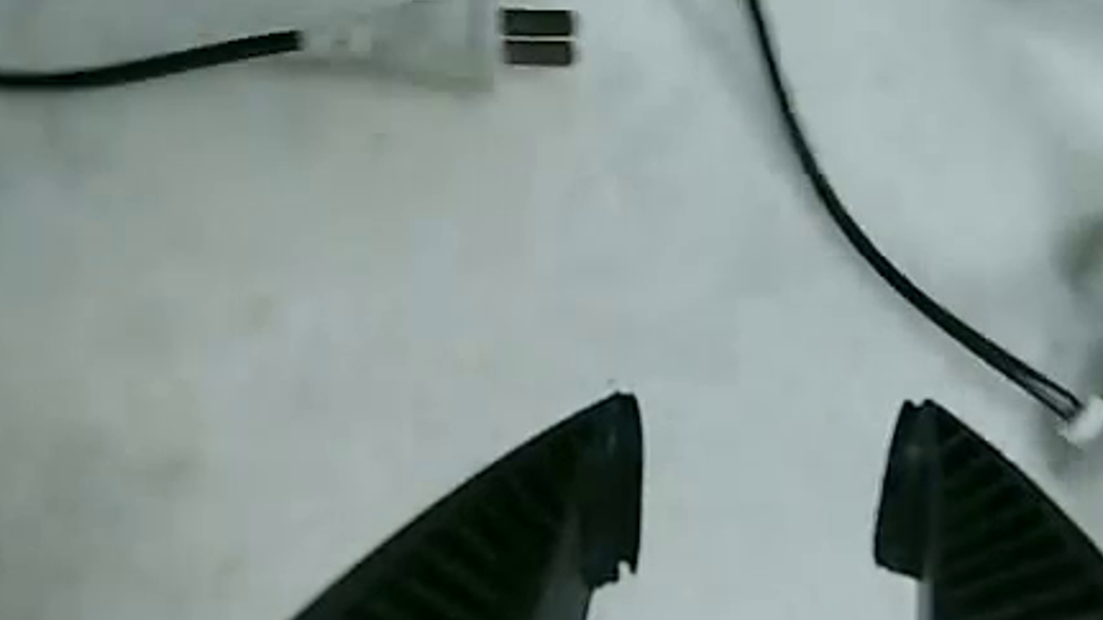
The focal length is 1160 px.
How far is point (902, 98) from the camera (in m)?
0.262
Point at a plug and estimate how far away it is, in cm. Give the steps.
Position in the image: (461, 34)
Endpoints: (300, 34), (574, 34)
Span in pixels = 574 - 300 = 274 px
Actual span ~ 5.7 cm
Distance = focal length * actual span / span in pixels = 1160 * 5.7 / 274 = 24.1 cm
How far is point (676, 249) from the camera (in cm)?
25.0
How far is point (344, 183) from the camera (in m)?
0.240
